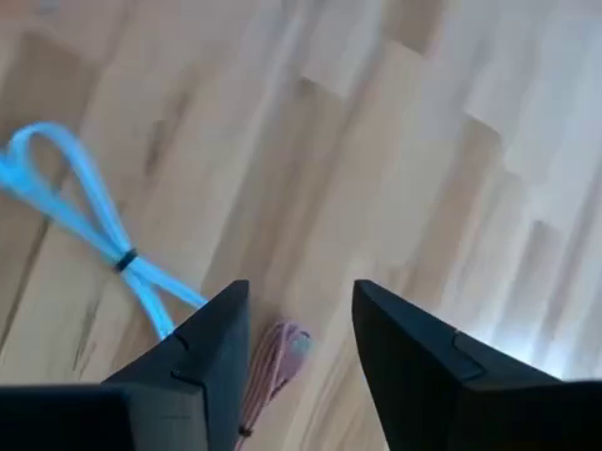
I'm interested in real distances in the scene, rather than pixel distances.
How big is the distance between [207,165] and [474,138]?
7.53 inches

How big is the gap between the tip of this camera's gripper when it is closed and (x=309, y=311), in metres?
0.159

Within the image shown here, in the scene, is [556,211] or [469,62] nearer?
[469,62]

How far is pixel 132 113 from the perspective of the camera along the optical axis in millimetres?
215

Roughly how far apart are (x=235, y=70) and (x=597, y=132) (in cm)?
29.6

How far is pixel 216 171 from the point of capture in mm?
235

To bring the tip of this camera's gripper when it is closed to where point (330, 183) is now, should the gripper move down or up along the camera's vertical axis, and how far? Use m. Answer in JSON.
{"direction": "up", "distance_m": 0.046}

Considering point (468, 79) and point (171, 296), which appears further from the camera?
point (468, 79)

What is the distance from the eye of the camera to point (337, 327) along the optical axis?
0.273m

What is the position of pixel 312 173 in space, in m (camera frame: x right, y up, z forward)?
(0.007, 0.033, 0.257)

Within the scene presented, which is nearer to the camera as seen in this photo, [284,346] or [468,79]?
[284,346]

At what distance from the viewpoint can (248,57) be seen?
0.236 metres

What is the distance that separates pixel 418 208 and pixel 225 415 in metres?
0.239

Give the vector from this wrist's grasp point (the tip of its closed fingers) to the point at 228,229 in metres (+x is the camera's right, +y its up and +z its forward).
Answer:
(-0.045, 0.017, 0.131)

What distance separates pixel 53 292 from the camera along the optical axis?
8.20 inches

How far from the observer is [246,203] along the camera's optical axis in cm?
24.3

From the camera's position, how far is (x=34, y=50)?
0.641 ft

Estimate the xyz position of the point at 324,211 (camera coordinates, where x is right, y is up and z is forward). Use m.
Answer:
(0.014, 0.009, 0.262)

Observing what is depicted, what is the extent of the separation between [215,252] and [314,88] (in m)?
0.117

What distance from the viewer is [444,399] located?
6.3cm

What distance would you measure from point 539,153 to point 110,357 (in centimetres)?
33.2

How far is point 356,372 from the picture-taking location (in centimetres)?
28.2

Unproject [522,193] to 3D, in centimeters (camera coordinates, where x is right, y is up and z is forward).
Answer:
(16.6, 2.4, 32.0)

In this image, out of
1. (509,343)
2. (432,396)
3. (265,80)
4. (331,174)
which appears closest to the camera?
(432,396)

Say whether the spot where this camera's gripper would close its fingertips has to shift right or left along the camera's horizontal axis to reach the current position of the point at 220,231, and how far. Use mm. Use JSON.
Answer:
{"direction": "left", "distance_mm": 50}

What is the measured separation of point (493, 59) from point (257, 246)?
0.705 feet

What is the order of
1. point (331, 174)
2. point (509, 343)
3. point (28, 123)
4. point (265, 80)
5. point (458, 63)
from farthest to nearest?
point (509, 343)
point (458, 63)
point (331, 174)
point (265, 80)
point (28, 123)
